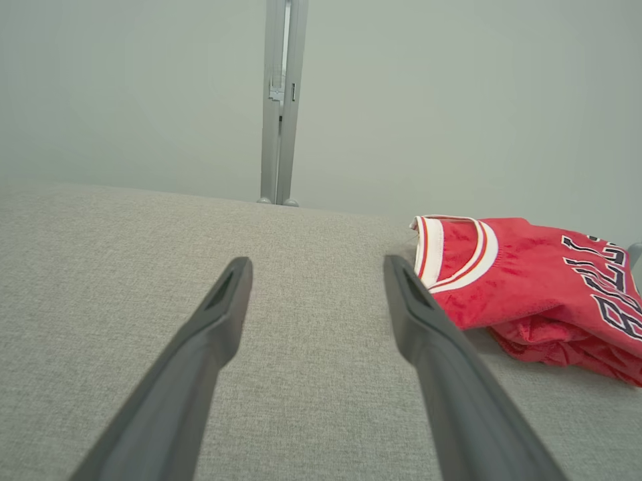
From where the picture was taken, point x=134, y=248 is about 12.8 in away.
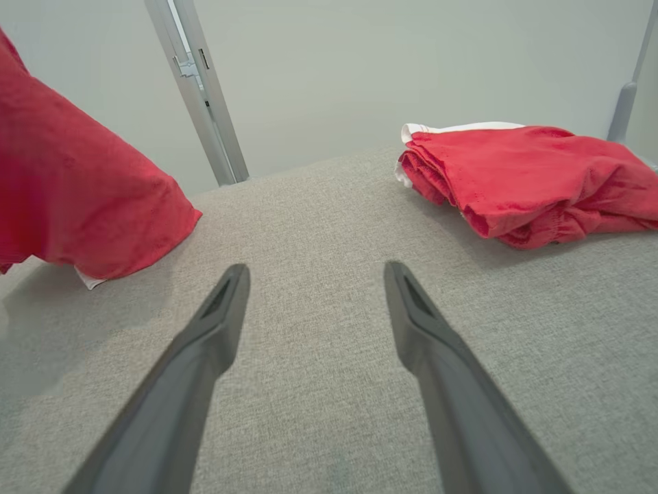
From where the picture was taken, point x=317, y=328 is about 8.5 in away.
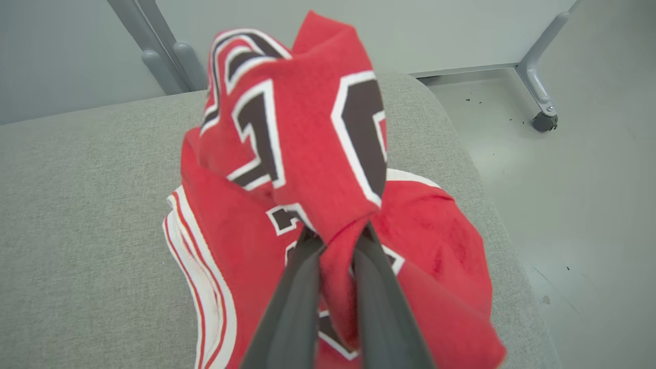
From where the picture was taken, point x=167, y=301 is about 7.8 in away.
